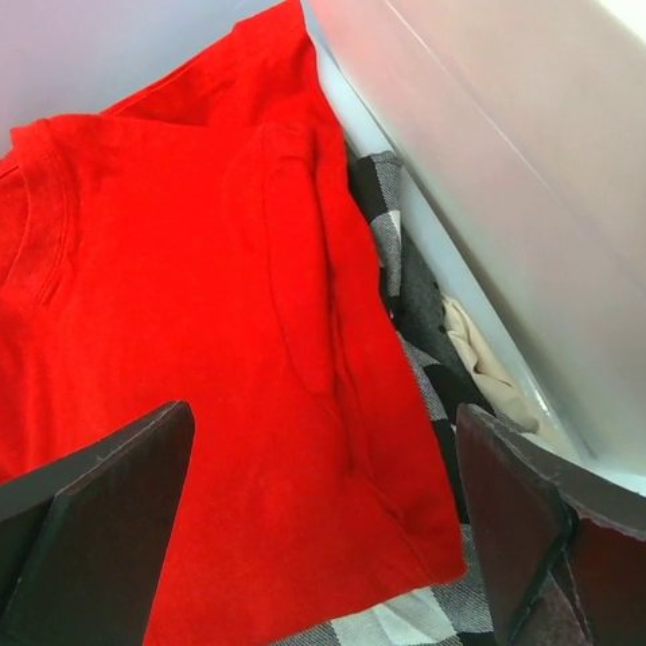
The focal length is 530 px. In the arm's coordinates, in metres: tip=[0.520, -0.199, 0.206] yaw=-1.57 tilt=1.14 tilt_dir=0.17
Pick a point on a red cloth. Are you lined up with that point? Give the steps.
Red cloth: pixel (164, 248)
Where the gripper would land if lowered straight down: (374, 427)
Error right in the image ≈ -0.125 m
Error up in the image ≈ 0.100 m
Image right, in the arm's axes = (cos(yaw), sin(yaw)) = (cos(-1.57), sin(-1.57)) = (0.001, -1.000)
Image up, in the arm's axes = (-sin(yaw), cos(yaw)) = (1.000, 0.001)
Move = error right × image right + error up × image up = -0.125 × (0.001, -1.000) + 0.100 × (1.000, 0.001) = (0.100, 0.125) m
Goal = tip + move = (0.520, -0.199) + (0.100, 0.125) = (0.620, -0.074) m
Distance to move = √(0.100² + 0.125²) = 0.160 m
Lined up (within 0.02 m)? 0.160 ≥ 0.02, so no
